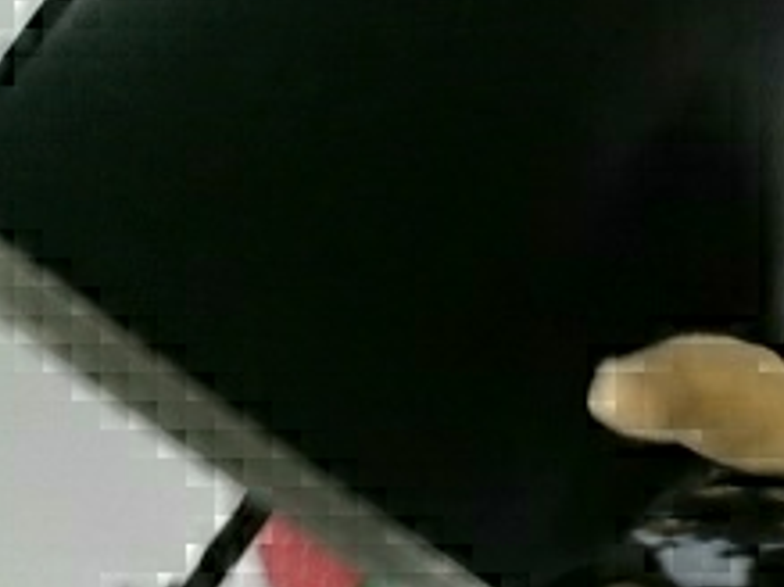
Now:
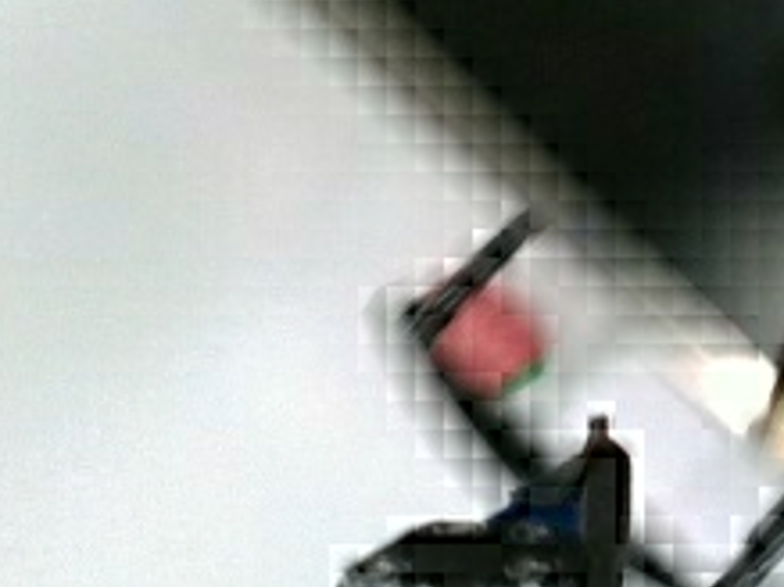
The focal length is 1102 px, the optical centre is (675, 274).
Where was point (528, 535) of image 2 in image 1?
on the gripper
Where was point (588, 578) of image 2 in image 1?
on the gripper
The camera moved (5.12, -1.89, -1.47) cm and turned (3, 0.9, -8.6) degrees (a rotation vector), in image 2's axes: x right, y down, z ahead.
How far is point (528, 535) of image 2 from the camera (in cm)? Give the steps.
Match in image 1: it moves with the camera, so can't triangulate
Estimated depth ≈ 12.1 cm
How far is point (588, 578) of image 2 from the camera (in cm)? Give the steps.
Match in image 1: it moves with the camera, so can't triangulate
Estimated depth ≈ 11.3 cm
